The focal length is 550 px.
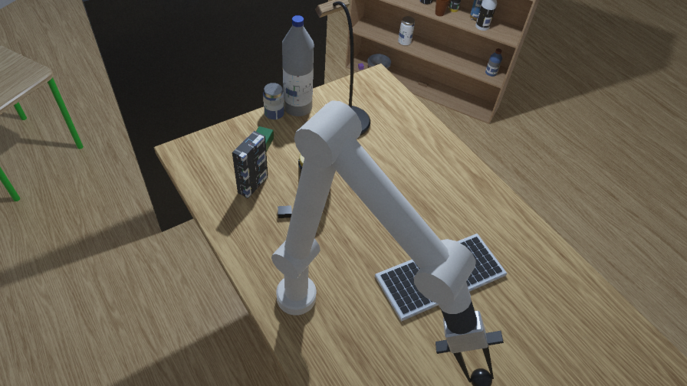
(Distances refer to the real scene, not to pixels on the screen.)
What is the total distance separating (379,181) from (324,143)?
0.101 m

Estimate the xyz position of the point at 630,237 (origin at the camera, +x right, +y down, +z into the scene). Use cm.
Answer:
(133.8, 20.6, 254.4)

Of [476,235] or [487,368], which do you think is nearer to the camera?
[487,368]

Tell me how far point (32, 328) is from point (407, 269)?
1578mm

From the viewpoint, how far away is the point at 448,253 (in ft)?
2.749

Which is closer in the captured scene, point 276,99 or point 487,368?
point 487,368

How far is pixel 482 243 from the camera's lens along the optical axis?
1.392 m

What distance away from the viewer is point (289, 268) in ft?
3.614

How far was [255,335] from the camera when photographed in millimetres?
2124

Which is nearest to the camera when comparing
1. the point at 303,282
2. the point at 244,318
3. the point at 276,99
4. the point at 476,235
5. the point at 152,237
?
the point at 303,282

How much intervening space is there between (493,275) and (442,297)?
54.5cm

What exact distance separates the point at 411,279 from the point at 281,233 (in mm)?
346

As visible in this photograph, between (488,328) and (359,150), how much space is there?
2.206 ft

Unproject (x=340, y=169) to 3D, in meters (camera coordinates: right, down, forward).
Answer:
(-0.004, -0.034, 0.801)

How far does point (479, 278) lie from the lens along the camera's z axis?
4.344 feet

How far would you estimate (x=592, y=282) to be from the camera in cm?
135.6

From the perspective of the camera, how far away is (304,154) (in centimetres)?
81.0

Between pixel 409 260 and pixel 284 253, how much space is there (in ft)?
1.304

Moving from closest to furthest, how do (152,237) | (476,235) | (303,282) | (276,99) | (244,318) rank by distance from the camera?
(303,282) < (476,235) < (276,99) < (244,318) < (152,237)

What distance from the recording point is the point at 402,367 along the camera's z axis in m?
1.190

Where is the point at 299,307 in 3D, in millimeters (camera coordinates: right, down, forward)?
(-99, 258, 1226)

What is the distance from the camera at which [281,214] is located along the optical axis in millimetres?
1408

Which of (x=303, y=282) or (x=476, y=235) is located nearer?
(x=303, y=282)
